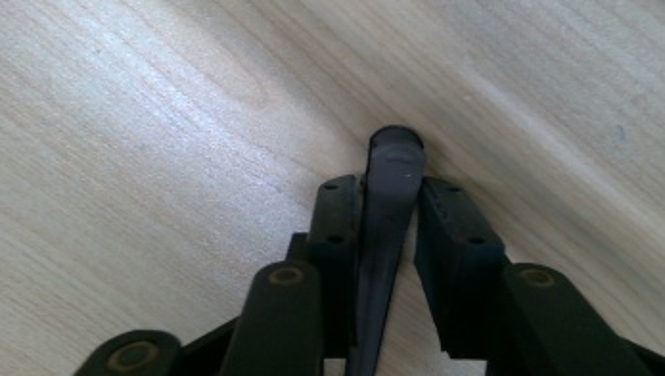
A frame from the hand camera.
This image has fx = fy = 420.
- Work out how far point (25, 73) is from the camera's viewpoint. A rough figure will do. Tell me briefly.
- About 107 millimeters from the camera.
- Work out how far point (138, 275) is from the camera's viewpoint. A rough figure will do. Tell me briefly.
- About 117 millimeters from the camera.
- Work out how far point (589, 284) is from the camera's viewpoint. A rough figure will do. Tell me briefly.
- About 108 millimeters from the camera.
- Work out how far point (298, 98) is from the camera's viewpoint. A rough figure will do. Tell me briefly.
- About 103 millimeters from the camera.
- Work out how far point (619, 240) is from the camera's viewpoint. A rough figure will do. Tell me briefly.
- About 104 millimeters from the camera.
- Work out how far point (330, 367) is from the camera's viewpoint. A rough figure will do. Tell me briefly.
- About 118 millimeters from the camera.
